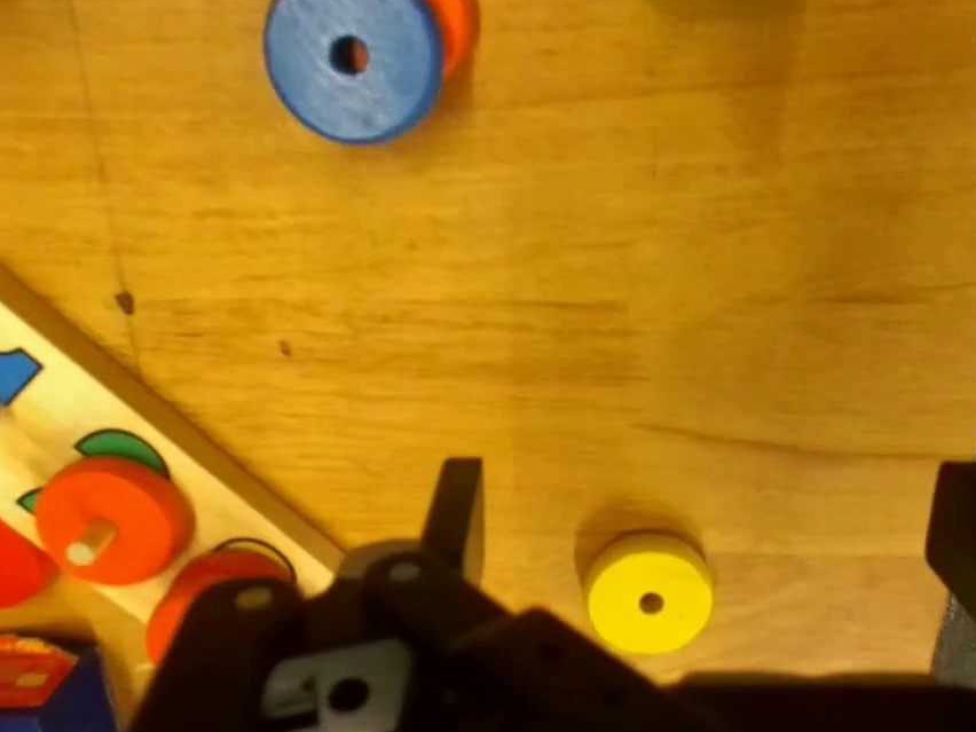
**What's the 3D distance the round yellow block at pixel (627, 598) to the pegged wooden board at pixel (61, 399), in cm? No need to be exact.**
16 centimetres.

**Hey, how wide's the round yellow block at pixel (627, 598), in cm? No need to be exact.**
4 centimetres.

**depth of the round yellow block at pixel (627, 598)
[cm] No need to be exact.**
24 centimetres.

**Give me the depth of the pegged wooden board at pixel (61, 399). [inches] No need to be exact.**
9 inches.

